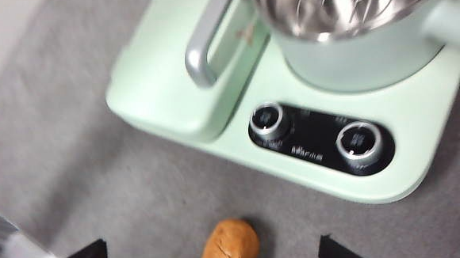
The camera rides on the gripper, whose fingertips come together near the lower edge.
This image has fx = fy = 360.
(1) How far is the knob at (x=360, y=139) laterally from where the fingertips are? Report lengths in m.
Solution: 0.117 m to the right or so.
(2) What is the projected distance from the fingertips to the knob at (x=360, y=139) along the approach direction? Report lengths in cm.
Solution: About 17.0 cm along the axis.
